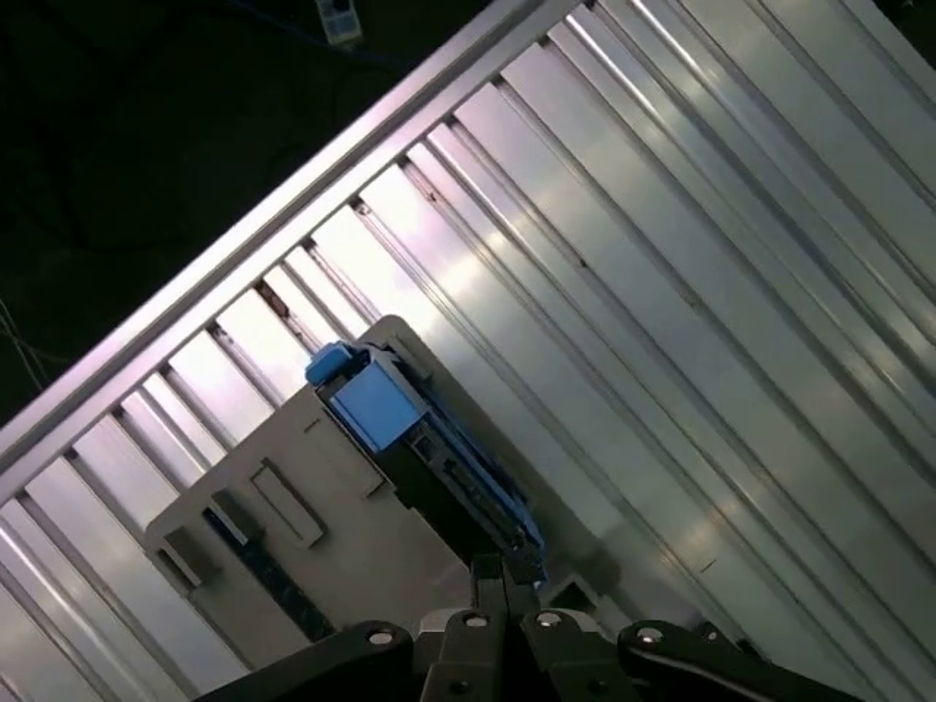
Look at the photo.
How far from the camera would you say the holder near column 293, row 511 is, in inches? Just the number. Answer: 13.6
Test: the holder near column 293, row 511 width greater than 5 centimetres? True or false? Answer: False
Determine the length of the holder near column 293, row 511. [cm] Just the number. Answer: 5.5
